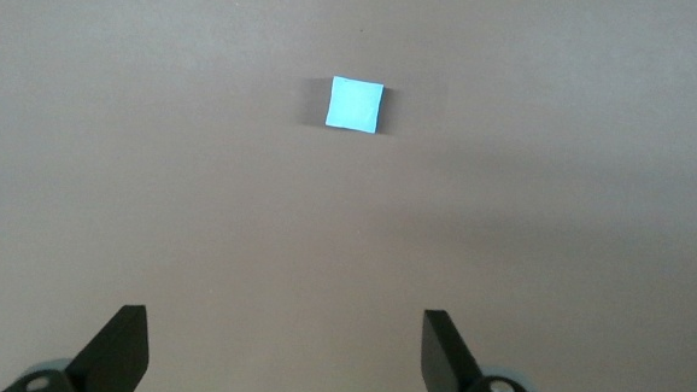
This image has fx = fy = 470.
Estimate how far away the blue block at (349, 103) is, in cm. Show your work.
Actual size: about 5.8 cm
Opposite edges: (330, 100), (378, 109)
Size in the image = sqrt((378 - 330)^2 + (109 - 100)^2) = 49 px
Distance from the camera = focal length * actual size / size in the image = 470 * 5.8 / 49 = 55.6 cm
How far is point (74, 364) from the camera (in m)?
0.116
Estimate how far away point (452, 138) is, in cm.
62.1
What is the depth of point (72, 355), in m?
0.713
